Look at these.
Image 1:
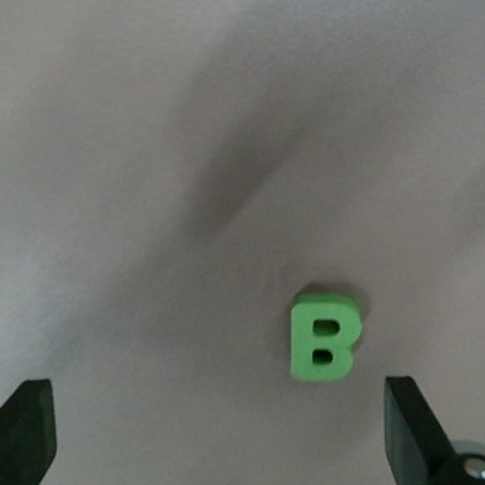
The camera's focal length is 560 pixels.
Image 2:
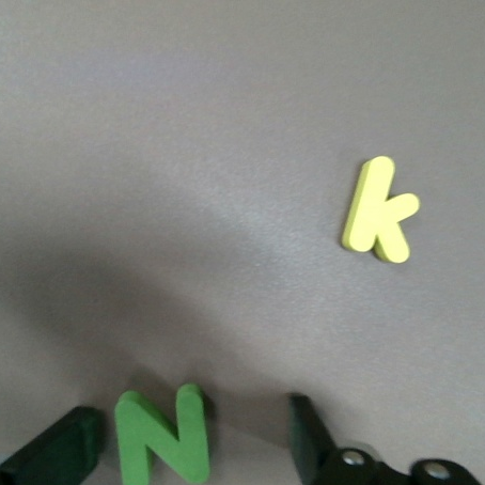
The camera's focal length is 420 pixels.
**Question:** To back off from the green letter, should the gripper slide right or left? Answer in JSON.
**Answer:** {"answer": "right"}

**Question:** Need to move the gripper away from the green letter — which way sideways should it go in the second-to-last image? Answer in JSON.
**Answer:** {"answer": "left"}

